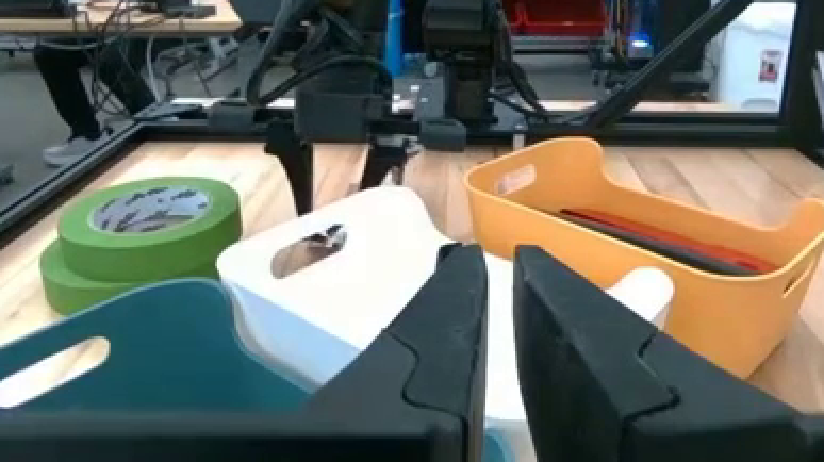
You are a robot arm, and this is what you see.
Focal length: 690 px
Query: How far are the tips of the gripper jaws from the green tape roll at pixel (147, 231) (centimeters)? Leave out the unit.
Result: 39.6
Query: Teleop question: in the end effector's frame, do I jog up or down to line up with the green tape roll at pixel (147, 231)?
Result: down
